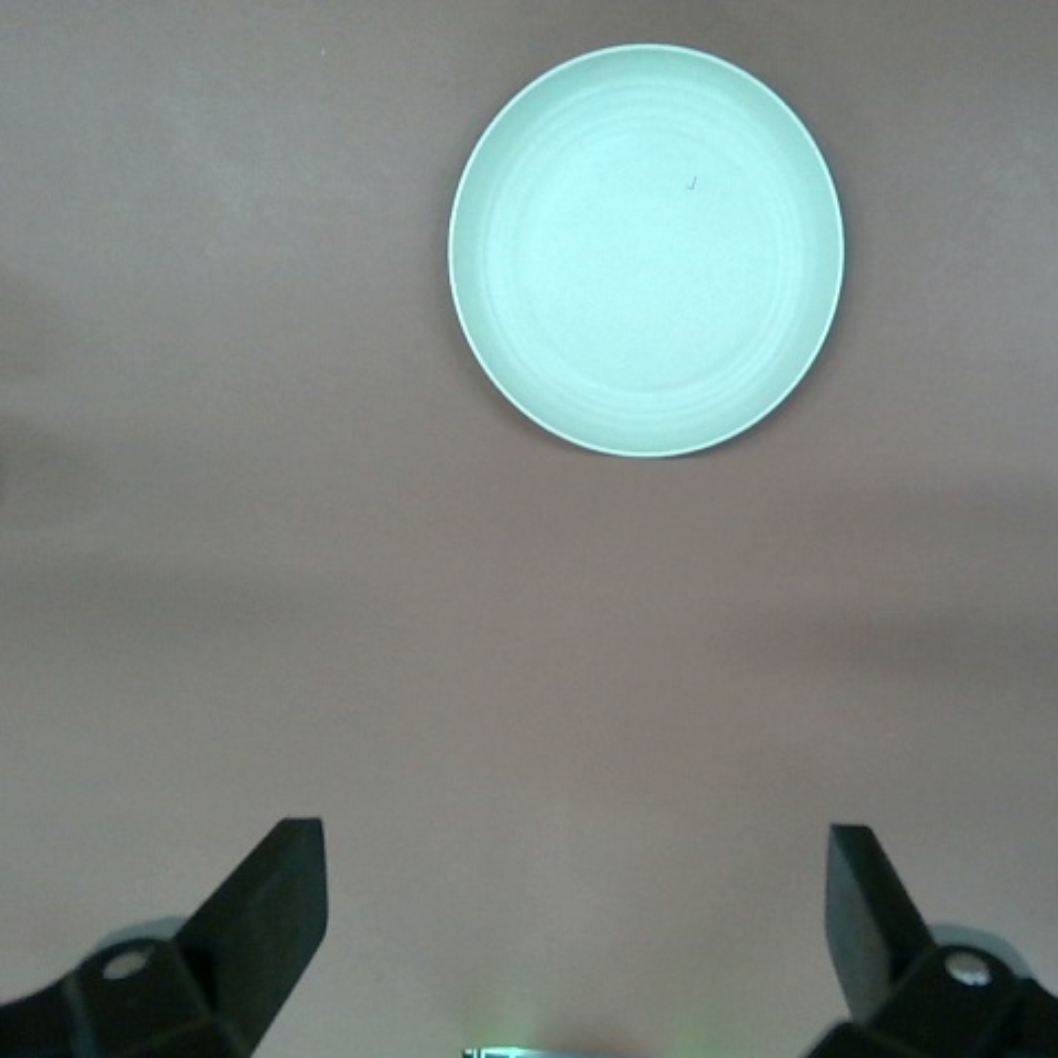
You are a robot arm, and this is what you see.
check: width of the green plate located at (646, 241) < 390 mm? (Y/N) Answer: Y
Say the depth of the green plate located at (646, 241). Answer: 501 mm, roughly.
